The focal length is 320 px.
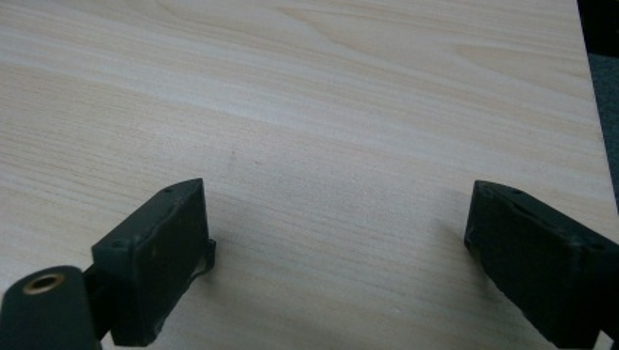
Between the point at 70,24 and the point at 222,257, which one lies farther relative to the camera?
the point at 70,24

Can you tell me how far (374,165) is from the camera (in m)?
0.116

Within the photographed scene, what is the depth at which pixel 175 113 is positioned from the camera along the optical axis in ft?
0.418

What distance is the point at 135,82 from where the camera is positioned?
13.5cm

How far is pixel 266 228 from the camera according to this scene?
0.343 ft

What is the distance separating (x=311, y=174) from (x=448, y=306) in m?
0.060

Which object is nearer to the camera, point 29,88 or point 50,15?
point 29,88

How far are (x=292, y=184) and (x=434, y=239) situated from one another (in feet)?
0.166

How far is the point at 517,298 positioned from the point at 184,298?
0.088m

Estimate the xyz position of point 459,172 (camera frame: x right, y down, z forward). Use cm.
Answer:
(5.4, -0.1, 11.5)

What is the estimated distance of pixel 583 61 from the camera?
0.142 m

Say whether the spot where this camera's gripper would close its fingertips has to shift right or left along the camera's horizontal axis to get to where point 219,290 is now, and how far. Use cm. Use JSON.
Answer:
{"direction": "left", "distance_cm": 3.6}

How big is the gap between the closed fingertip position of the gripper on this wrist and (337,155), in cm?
1.5

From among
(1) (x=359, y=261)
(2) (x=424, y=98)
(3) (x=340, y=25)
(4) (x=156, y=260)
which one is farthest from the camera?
(3) (x=340, y=25)

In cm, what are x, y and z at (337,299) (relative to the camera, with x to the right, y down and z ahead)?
(0.9, 3.7, 9.4)

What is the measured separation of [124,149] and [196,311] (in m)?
0.067

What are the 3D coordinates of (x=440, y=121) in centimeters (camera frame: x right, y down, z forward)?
(5.2, -2.1, 12.5)

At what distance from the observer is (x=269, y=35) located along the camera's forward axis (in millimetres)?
150

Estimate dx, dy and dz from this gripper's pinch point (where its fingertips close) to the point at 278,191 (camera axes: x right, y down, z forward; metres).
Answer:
(-0.020, -0.001, -0.002)

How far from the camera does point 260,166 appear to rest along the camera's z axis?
0.115 m

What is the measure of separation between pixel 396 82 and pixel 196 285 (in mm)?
110

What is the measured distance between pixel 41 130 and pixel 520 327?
0.589 ft

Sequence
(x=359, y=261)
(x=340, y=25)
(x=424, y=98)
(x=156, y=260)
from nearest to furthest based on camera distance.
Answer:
(x=156, y=260), (x=359, y=261), (x=424, y=98), (x=340, y=25)

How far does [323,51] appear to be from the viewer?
144 mm

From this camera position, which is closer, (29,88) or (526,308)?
(526,308)

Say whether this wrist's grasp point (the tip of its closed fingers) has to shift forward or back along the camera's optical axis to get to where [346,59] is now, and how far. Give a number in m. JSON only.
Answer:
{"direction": "forward", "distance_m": 0.030}

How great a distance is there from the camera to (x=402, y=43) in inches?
5.82
